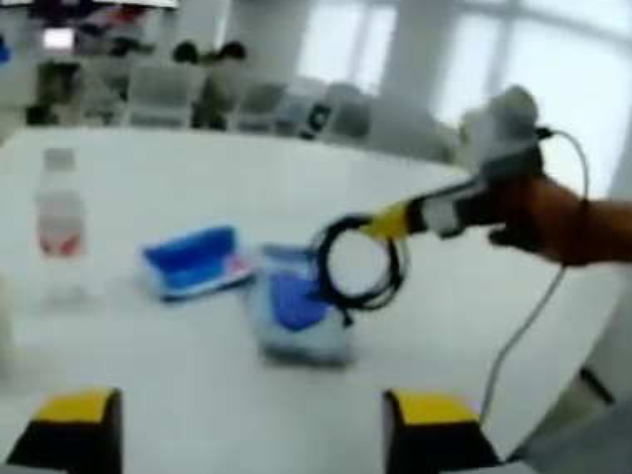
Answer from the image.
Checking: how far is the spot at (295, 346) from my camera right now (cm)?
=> 36 centimetres.
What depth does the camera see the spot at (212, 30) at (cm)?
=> 478 centimetres.
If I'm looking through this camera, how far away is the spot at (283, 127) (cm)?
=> 294 centimetres.
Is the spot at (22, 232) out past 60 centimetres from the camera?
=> No.
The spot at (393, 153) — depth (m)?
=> 1.72 metres.
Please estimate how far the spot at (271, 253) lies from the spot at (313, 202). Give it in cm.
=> 30 centimetres.
